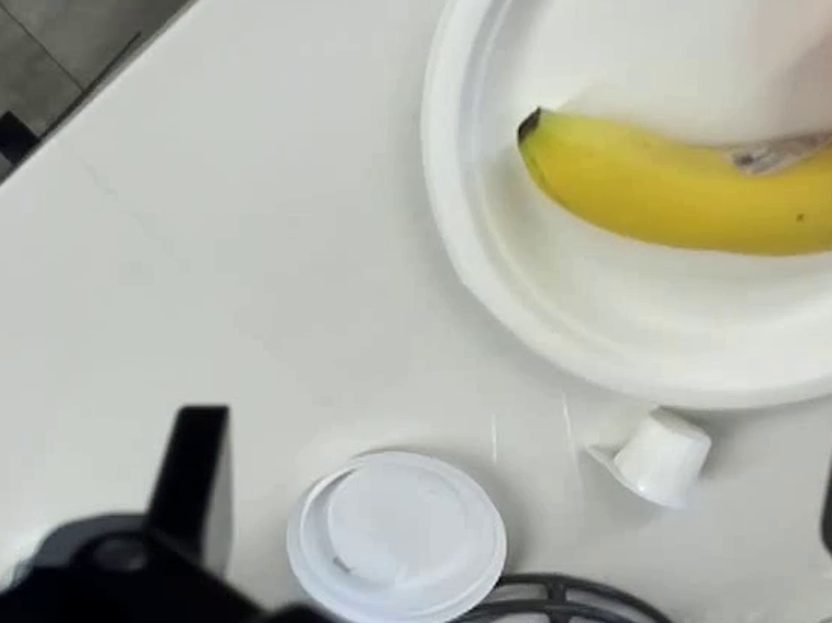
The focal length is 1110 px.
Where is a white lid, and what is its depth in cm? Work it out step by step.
Location: (395, 537)
Endpoints: (288, 541), (504, 541)
Span in the image = 504 - 288 = 216 px
True span ~ 9.3 cm
Depth = focal length * true span / span in the image = 1110 * 9.3 / 216 = 47.8 cm
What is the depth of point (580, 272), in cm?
41.1
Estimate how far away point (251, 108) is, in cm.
40.0
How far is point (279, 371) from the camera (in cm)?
45.4
